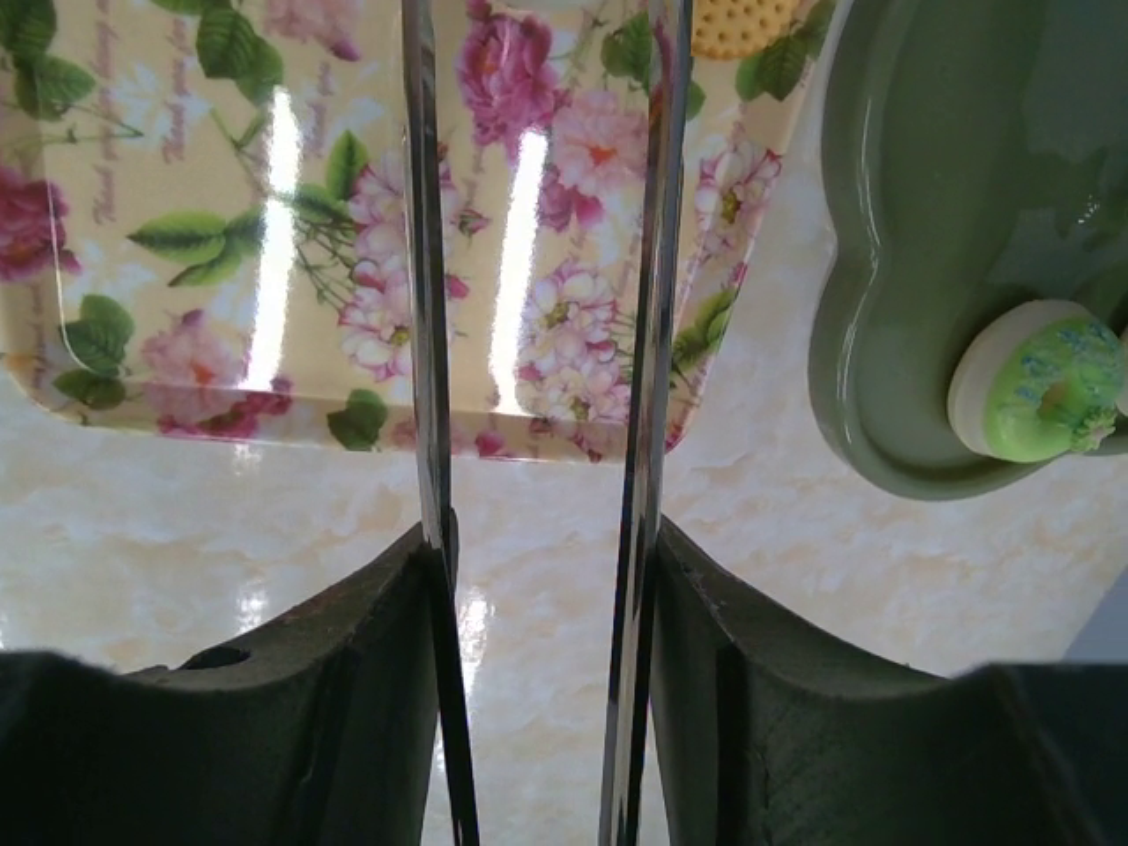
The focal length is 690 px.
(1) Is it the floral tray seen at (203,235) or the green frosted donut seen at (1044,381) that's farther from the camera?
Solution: the green frosted donut
